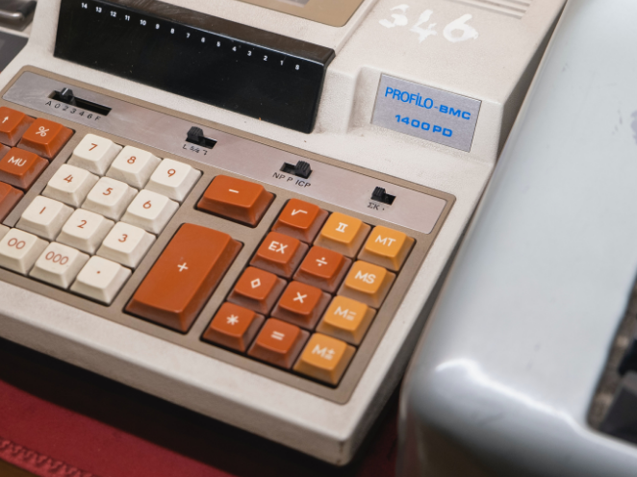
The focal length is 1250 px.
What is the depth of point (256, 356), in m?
0.485
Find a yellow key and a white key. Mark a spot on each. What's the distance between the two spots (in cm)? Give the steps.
Yellow key: at (346, 319), depth ≈ 48.7 cm
White key: at (100, 280), depth ≈ 50.4 cm
Gap across the image ≈ 10.0 cm
Depth gap = 50.4 − 48.7 = 1.7 cm
Total distance = √(gap across the image² + depth gap²) = √(10.0² + 1.7²) = 10.1 cm
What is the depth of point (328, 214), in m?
0.525
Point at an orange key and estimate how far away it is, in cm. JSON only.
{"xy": [184, 276], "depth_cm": 50.2}
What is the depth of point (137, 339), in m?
0.494
